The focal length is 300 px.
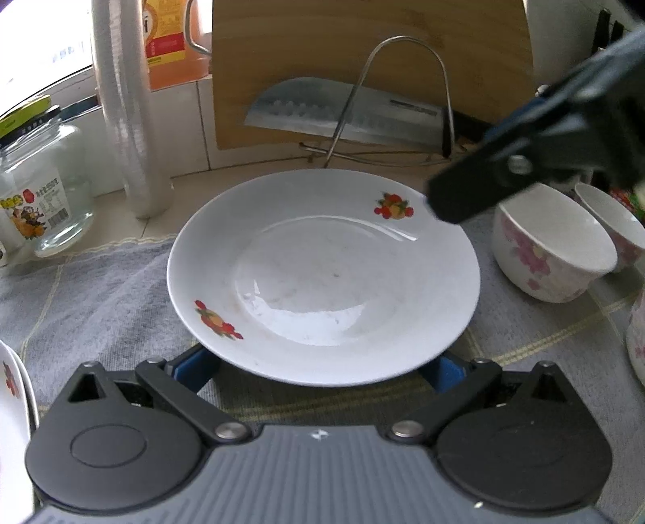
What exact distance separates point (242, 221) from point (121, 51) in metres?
0.18

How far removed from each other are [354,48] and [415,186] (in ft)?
0.49

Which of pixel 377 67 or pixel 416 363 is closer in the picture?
pixel 416 363

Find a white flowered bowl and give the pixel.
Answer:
[552,246]

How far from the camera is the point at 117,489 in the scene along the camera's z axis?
3.4cm

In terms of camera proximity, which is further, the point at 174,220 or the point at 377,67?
the point at 174,220

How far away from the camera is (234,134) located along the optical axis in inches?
8.81

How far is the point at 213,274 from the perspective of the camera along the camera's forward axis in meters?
0.18

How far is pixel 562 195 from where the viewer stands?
19.3cm

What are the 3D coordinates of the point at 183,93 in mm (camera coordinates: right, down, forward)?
(-146, -189, 258)

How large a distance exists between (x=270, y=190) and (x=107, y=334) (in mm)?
159

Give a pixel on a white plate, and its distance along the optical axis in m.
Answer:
[323, 278], 0.191 m

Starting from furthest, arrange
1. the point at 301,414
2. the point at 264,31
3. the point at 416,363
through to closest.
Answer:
the point at 264,31 → the point at 301,414 → the point at 416,363

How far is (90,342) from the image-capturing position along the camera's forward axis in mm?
146

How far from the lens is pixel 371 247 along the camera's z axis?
209 millimetres

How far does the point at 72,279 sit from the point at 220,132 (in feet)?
0.57

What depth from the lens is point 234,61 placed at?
195 mm

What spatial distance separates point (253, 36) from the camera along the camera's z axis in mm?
188

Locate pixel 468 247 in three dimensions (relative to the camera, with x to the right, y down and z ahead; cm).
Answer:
(9.1, -1.4, 16.9)
